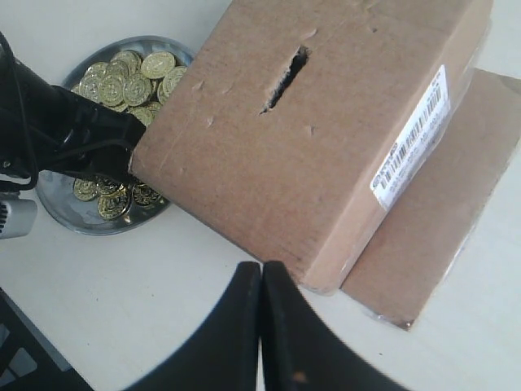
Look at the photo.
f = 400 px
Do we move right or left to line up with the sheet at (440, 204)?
right

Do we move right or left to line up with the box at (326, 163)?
right

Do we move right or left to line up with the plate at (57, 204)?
left

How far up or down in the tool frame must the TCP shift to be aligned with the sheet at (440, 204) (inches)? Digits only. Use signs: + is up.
-1.6

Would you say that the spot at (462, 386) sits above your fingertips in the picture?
no

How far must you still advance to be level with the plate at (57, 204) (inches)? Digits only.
9.9

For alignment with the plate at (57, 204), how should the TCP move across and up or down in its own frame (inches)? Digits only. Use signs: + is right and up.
(-7.4, -3.3)

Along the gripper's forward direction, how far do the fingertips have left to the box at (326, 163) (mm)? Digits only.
93

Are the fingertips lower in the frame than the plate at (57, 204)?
yes

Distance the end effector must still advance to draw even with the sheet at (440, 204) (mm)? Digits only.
154

